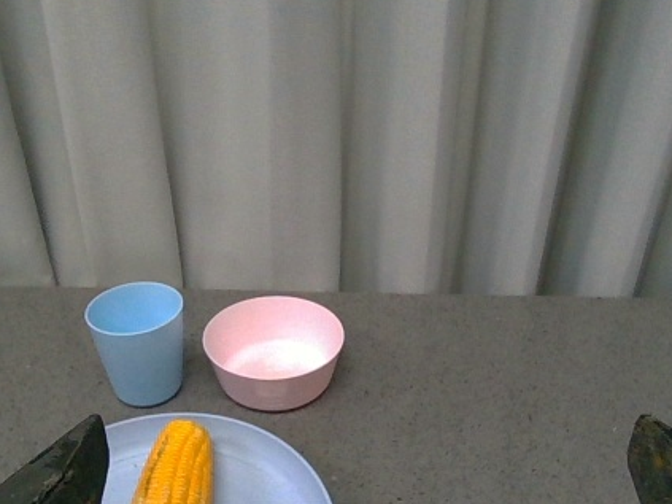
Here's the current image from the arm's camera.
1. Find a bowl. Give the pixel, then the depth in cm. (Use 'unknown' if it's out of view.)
x=274, y=350, 57.7cm
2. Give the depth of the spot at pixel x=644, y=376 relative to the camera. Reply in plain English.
Close to 56.6cm.
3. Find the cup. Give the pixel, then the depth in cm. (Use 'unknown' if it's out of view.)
x=137, y=342, 47.2cm
